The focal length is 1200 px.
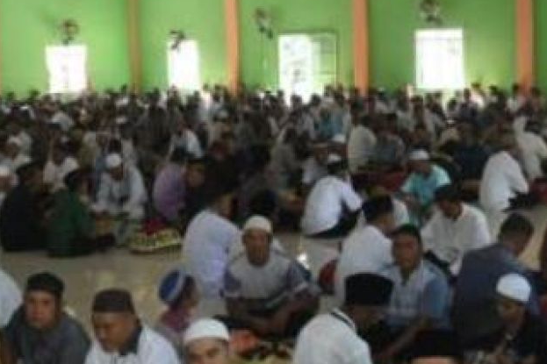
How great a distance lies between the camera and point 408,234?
289 inches

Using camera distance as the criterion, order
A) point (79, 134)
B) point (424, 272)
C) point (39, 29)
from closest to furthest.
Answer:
point (424, 272) < point (79, 134) < point (39, 29)

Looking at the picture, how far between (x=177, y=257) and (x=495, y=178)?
3.43 metres

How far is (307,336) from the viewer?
5937 mm

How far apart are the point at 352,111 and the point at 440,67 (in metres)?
5.42

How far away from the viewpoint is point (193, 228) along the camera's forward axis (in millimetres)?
9294

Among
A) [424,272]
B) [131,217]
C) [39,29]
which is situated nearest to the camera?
[424,272]

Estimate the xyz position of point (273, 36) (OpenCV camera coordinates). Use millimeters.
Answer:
(7, -3390, 28160)

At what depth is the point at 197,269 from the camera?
9401mm

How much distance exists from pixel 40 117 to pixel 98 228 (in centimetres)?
792

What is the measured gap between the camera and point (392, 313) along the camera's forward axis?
7.51 m

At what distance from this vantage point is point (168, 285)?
6.94 meters

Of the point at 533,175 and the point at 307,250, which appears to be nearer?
the point at 307,250

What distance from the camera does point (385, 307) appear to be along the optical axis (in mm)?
7369

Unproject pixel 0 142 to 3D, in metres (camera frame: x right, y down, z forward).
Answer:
(-3.39, -0.49, 15.18)

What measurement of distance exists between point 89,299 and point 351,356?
4843 millimetres

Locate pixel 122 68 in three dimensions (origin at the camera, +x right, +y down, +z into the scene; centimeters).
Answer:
(-397, -297, 3203)

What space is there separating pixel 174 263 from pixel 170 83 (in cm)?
1998

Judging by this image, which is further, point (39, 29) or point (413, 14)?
point (39, 29)

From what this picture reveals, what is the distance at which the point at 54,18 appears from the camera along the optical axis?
99.6 feet

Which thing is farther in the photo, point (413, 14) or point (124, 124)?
point (413, 14)

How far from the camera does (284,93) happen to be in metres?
27.6

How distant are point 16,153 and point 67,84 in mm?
16222
